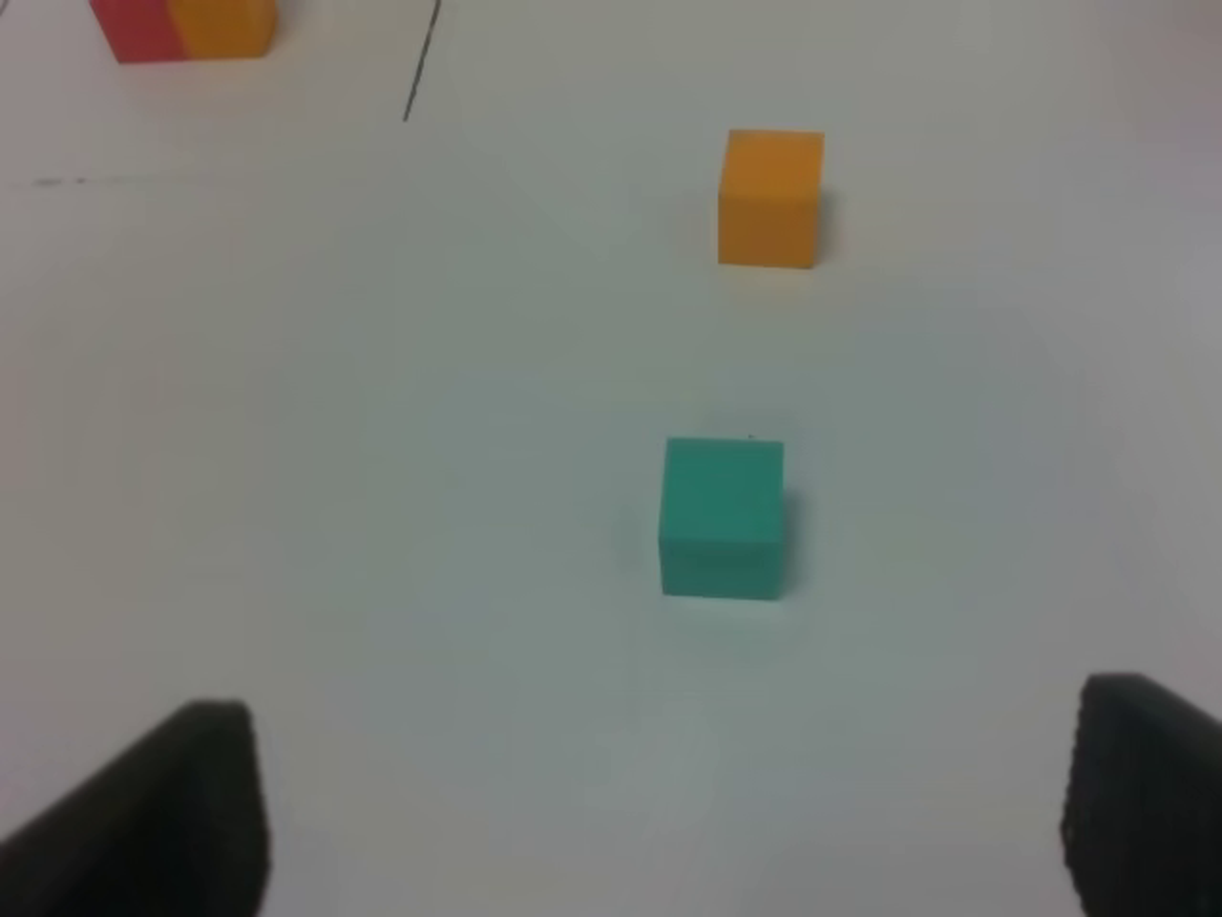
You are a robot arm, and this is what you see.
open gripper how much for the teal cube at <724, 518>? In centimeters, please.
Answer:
Close to 4.2 cm.
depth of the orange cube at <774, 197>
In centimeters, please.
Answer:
I'd estimate 47.5 cm.
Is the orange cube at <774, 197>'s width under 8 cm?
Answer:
yep
